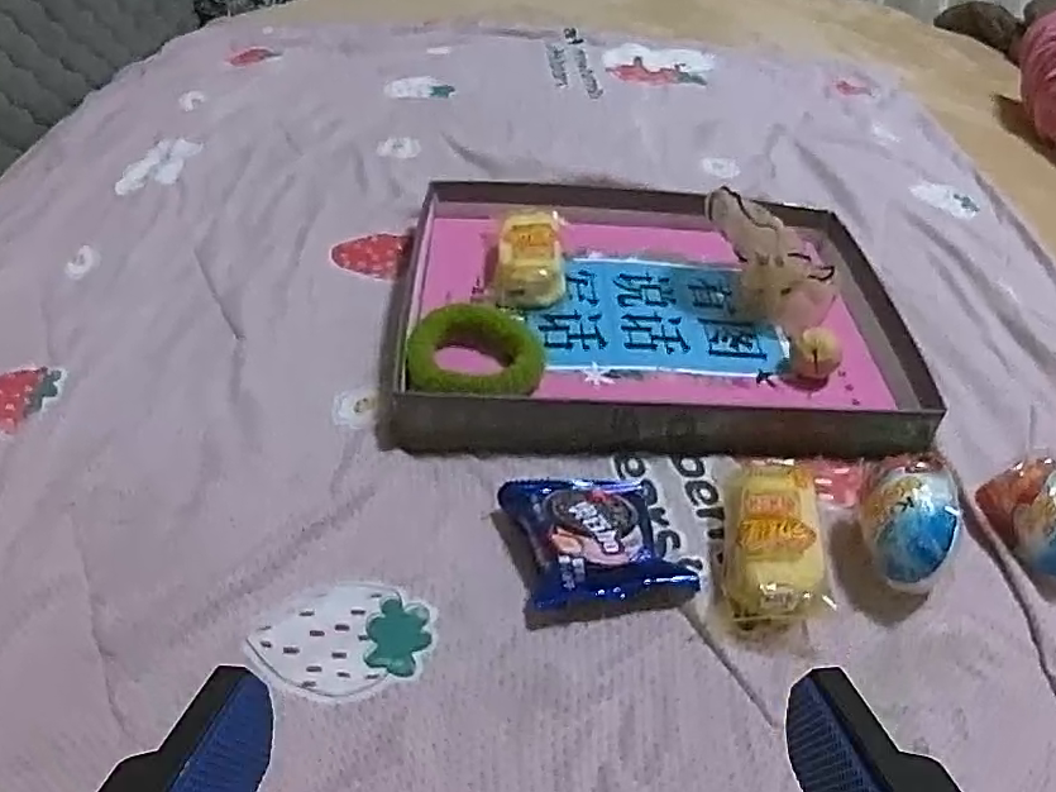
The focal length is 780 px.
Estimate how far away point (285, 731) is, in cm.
27.0
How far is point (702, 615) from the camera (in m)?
0.326
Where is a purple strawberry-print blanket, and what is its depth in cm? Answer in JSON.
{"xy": [146, 386], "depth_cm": 39.7}
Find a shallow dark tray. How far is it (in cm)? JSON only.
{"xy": [651, 430], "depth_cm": 39.7}
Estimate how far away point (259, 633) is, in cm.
29.7
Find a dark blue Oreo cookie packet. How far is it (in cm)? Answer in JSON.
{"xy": [595, 544], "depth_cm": 32.6}
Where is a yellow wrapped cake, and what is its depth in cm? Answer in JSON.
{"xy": [772, 544], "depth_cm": 32.2}
